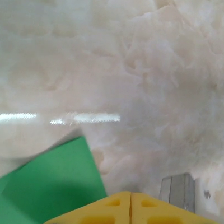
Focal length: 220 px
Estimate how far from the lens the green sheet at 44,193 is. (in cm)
18.4 centimeters, roughly.
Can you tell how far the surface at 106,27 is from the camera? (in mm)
Maybe 207 millimeters.
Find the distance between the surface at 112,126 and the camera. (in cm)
21.6 centimeters.
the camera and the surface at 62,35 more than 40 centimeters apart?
no
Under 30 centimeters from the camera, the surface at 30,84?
yes
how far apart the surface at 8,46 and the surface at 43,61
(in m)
About 0.025 meters.
